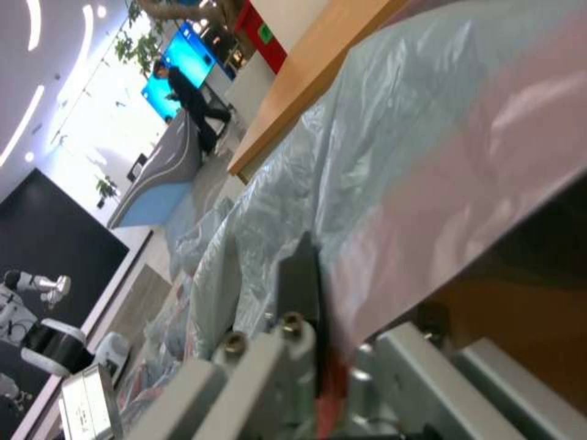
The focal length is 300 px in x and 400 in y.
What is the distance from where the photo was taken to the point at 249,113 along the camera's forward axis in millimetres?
1192

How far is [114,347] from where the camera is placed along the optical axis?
214.8 cm

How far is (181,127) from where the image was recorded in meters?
5.597

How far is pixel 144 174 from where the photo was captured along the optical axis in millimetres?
5595

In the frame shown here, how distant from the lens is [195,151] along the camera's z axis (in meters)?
5.722

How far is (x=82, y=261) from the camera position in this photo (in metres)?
5.499

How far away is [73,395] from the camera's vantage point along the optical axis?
18.9 cm

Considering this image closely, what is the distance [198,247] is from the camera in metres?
1.087

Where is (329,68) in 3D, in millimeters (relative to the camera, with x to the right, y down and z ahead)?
(41, -130, 340)

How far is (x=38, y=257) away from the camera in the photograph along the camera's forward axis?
202.26 inches
